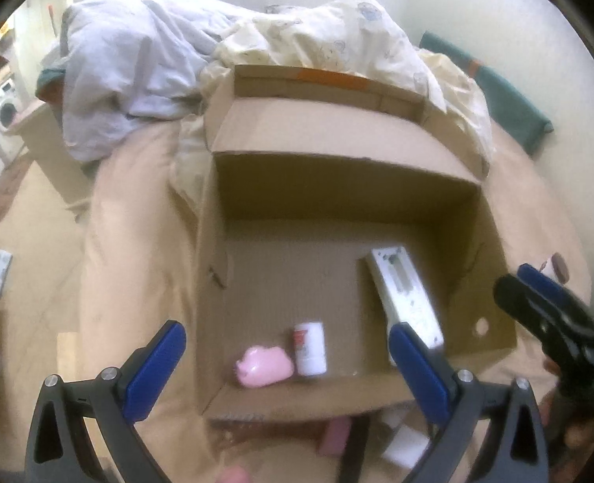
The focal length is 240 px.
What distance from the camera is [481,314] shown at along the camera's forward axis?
0.205m

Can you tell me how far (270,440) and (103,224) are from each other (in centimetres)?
32.8

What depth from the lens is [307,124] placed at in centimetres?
22.4

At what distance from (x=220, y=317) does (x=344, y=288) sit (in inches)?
5.06

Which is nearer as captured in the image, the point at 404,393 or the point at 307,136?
the point at 404,393

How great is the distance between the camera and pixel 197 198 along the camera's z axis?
0.257m

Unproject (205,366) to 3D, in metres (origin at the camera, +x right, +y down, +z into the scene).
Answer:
(-0.057, 0.079, 0.130)

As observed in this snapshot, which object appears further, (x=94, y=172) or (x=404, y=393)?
(x=94, y=172)

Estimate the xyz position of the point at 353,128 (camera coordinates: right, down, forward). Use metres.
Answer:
(0.062, -0.122, 0.236)

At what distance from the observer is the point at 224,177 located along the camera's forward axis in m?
0.192

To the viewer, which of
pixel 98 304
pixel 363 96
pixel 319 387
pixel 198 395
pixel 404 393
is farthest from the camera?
pixel 363 96

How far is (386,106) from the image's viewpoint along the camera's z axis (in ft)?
1.010

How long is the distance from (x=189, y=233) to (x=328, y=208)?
0.160 meters

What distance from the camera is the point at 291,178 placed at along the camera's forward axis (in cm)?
20.3

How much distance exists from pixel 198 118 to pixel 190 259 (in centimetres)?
20.7

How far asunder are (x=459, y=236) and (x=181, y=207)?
0.348m

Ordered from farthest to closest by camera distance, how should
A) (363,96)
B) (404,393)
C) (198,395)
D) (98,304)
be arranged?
(363,96), (98,304), (404,393), (198,395)

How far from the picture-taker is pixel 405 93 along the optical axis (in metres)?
0.293

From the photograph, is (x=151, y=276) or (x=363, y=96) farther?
(x=363, y=96)

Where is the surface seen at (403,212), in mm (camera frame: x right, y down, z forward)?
(126, -35, 265)

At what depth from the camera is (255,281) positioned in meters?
0.239

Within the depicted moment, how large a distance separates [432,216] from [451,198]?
0.149 ft

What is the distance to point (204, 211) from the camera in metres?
0.150
